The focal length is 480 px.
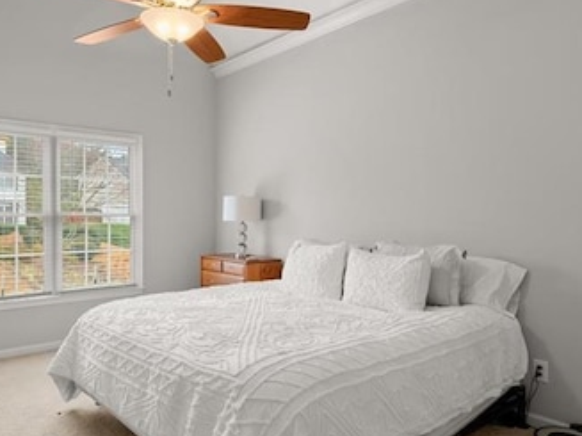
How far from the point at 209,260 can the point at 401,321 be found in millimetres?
2713

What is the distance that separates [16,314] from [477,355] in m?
3.72

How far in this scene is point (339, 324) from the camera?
255 centimetres

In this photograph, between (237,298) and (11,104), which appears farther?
(11,104)

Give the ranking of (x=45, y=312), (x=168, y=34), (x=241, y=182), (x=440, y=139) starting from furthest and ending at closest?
1. (x=241, y=182)
2. (x=45, y=312)
3. (x=440, y=139)
4. (x=168, y=34)

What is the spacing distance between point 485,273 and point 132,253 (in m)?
3.37

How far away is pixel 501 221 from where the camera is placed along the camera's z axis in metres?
3.21

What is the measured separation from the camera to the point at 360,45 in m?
4.01

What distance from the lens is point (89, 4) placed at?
4364 millimetres

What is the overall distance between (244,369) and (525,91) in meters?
2.48

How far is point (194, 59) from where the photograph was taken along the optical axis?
5.30 metres

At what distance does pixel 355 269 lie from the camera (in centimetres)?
328

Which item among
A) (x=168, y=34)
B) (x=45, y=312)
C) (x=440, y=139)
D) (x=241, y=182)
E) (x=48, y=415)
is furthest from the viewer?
(x=241, y=182)

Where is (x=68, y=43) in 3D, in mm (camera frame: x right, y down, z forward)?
(-2049, -1600, 4254)

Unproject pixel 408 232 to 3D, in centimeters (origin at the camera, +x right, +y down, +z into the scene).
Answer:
(87, 11, 370)

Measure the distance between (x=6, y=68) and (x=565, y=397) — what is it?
4775 mm

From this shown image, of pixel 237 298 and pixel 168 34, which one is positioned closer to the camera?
pixel 168 34

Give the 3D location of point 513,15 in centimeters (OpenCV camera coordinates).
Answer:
(140, -129, 315)

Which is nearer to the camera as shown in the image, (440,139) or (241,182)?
(440,139)

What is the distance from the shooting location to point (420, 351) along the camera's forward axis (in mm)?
2242

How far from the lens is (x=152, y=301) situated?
2.95m

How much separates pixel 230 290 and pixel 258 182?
1756 mm

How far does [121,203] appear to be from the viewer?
4.81 meters
